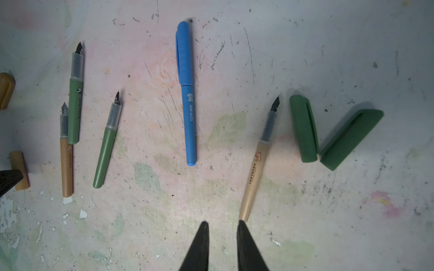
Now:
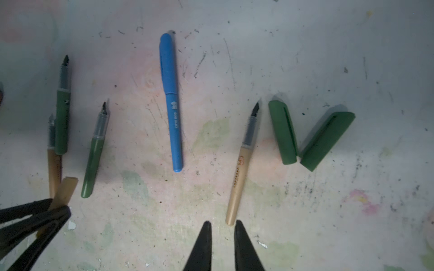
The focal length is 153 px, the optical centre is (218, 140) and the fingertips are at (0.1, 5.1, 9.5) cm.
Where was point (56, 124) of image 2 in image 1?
[68, 113]
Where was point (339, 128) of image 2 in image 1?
[365, 126]
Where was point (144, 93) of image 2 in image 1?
[158, 84]
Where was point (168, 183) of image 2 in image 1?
[181, 177]
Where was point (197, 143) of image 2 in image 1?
[212, 138]
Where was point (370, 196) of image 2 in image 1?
[393, 198]
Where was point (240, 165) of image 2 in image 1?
[256, 161]
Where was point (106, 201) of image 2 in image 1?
[118, 192]
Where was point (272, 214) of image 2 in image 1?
[287, 212]
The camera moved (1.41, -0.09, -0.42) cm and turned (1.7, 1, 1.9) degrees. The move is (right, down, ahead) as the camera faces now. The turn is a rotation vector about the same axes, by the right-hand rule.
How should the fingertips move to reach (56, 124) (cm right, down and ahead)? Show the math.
Match in image 1: (68, 113)
Lens distortion: small
Without the rotation = (68, 113) rotated by (-1.7, -1, -1.9) degrees = (63, 122)
Parallax in x = 63 - 56 = 7 px, too small to triangulate
Depth ≈ 20.3 cm
Right of the camera ≈ -21.7 cm
Down from the camera ≈ -2.0 cm
From the fingertips = (right, down, depth) - fingertips = (-21.7, -2.0, 20.3) - (0.1, 5.1, 9.5) = (-21.8, -7.1, 10.8) cm
Between the fingers? no
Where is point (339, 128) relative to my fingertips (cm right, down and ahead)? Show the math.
Match in image 1: (365, 126)
Lens distortion: small
Without the rotation = (365, 126) rotated by (-1.7, -1, -1.9) degrees = (359, 126)
Parallax in x = 359 - 339 = 20 px
Pixels from centre = 359 - 218 = 141 px
Depth = (focal length * move right - pixels from centre * move ahead) / parallax = (153 * 1.41 - 141 * (-0.42)) / 20 = (215.73 - (-59.22)) / 20 = 274.95 / 20 = 13.7 cm
Right of the camera = (x - centre x) * depth / focal length = (339 - 218) * 13.7 / 153 = 10.8 cm
Down from the camera = (y - centre y) * depth / focal length = (128 - 140) * 13.7 / 153 = -1.1 cm
From the fingertips = (right, down, depth) - fingertips = (10.8, -1.1, 13.7) - (0.1, 5.1, 9.5) = (10.7, -6.2, 4.2) cm
Between the fingers? no
